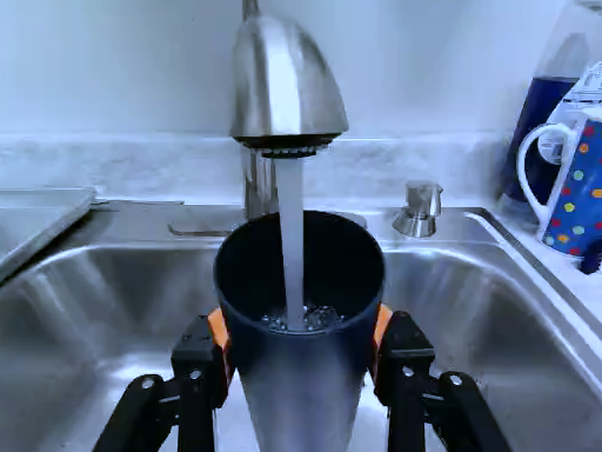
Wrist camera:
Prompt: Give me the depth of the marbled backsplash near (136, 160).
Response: 17 inches

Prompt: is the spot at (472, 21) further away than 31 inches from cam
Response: nope

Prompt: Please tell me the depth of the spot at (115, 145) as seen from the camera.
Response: 16 inches

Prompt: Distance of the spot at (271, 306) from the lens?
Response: 6 inches

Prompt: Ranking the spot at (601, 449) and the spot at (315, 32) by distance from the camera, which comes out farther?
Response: the spot at (315, 32)

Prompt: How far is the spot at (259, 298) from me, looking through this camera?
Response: 6 inches

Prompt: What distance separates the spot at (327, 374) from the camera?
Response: 4 inches

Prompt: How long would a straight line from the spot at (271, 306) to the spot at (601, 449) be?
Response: 10 inches

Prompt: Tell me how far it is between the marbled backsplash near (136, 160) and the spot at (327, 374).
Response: 17 inches

